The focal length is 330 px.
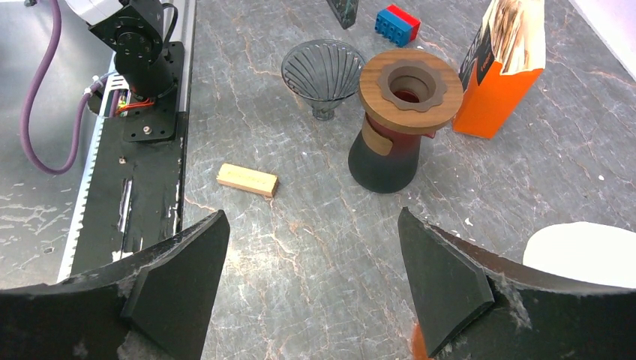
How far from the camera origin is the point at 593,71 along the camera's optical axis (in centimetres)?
52.4

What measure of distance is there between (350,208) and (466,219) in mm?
144

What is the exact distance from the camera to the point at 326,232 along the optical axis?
393 millimetres

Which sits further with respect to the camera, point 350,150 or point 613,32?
point 613,32

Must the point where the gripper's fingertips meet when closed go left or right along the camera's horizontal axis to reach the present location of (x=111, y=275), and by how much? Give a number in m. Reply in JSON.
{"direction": "left", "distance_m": 0.047}

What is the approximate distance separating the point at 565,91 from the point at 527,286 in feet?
1.917

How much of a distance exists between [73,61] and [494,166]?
668 mm

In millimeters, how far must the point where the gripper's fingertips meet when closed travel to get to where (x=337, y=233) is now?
249

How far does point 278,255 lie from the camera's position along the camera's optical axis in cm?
38.0

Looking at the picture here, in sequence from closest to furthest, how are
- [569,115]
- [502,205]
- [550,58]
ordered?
[502,205], [569,115], [550,58]

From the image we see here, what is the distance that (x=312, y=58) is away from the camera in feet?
1.425

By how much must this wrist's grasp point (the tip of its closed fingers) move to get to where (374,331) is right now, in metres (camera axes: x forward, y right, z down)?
(0.192, 0.063, 0.143)

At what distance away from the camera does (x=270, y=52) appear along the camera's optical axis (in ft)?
1.777

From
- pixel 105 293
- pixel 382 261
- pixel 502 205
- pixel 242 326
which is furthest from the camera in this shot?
pixel 502 205

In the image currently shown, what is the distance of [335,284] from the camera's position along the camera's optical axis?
1.194 ft

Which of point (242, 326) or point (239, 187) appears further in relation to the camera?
point (239, 187)

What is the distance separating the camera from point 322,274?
369 mm

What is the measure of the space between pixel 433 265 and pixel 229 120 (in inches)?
16.49

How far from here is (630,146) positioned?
455mm

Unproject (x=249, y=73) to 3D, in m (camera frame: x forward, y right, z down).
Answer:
(0.519, -0.107, -0.173)

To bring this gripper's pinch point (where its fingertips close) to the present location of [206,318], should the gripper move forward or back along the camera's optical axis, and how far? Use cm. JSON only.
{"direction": "back", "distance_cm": 3.2}

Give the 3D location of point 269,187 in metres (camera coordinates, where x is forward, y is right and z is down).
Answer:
(0.405, -0.058, 0.008)

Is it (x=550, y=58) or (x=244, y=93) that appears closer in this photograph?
(x=244, y=93)

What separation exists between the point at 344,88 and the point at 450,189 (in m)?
0.192

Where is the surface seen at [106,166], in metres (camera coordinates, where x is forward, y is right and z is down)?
(0.431, -0.281, -0.020)

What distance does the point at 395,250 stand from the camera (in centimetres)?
38.3

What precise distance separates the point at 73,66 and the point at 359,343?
59.4 cm
